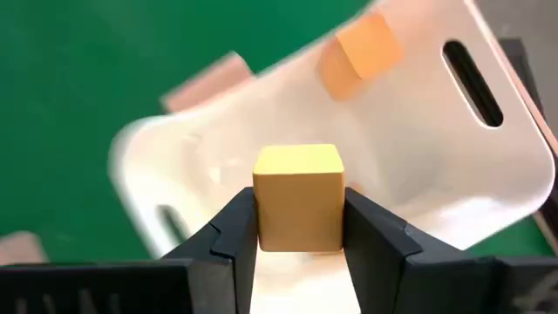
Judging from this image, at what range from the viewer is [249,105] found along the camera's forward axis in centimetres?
21.1

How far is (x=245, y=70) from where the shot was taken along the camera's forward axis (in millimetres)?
214

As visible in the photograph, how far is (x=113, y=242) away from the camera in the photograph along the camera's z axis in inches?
8.68

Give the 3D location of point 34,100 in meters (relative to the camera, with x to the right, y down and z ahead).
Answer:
(-0.190, -0.043, 0.219)

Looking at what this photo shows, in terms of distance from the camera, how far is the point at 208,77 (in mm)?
208

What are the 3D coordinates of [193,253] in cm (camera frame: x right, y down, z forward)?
(-1.8, 2.1, 6.1)

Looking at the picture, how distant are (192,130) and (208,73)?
0.167ft

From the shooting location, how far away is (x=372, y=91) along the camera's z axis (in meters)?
0.220

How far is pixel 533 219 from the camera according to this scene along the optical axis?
23.0 centimetres

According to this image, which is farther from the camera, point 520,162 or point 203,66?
point 203,66

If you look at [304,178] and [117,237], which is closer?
[304,178]

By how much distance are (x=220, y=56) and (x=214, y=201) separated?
116 millimetres

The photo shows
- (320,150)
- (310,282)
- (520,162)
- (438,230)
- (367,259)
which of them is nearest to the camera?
(367,259)

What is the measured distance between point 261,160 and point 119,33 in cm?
19.6

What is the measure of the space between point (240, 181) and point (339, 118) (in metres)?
0.094

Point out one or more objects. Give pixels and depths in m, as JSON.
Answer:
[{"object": "white tray", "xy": [418, 166], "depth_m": 0.225}, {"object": "orange-yellow block", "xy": [299, 196], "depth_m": 0.091}]

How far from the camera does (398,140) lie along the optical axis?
0.740ft

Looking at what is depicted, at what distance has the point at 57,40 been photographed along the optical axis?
8.66 inches
